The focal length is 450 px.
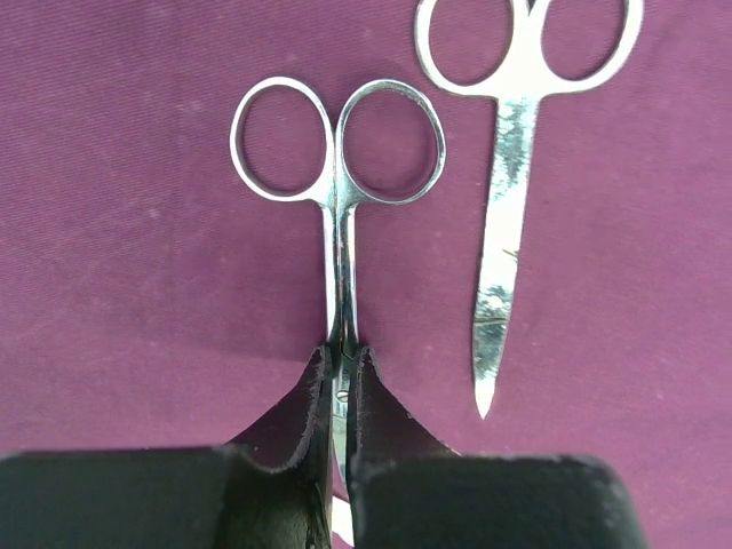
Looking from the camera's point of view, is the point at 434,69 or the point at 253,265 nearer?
the point at 434,69

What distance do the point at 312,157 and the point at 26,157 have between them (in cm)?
7.4

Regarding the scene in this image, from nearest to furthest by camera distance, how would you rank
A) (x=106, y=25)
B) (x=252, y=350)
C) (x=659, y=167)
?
(x=106, y=25)
(x=659, y=167)
(x=252, y=350)

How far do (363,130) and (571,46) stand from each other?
5.4 cm

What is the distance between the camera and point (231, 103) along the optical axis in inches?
4.31

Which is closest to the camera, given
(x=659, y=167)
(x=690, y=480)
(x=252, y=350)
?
(x=659, y=167)

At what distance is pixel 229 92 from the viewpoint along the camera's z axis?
108 millimetres

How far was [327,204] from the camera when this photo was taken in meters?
0.123

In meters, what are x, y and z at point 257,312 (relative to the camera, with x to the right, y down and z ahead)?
(-0.036, 0.011, 0.141)

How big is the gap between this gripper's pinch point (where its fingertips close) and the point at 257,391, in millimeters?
37

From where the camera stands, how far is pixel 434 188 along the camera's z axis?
0.123 meters

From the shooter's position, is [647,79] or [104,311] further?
[104,311]

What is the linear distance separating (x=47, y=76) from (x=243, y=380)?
0.102 meters

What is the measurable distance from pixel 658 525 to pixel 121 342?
0.242 meters

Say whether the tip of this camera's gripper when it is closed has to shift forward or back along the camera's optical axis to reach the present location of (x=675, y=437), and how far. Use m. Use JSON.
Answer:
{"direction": "forward", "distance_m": 0.027}

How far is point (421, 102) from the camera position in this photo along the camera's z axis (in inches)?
4.36

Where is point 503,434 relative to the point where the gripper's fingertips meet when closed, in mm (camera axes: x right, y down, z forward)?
(58, 36, 23)

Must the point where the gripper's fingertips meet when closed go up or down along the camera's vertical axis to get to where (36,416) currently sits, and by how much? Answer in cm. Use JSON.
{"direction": "down", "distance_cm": 2.6}

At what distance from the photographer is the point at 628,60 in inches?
4.23

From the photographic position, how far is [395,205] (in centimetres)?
12.5

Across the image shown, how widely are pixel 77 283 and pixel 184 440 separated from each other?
72mm

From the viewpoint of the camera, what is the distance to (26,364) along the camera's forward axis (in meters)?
0.148

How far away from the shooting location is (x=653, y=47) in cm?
10.6

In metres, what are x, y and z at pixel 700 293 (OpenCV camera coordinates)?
(0.105, 0.005, 0.142)

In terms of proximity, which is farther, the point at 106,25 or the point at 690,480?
the point at 690,480

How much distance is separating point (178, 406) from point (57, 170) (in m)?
0.087

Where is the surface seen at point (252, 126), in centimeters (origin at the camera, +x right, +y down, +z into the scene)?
(-3.1, -3.9, 11.3)
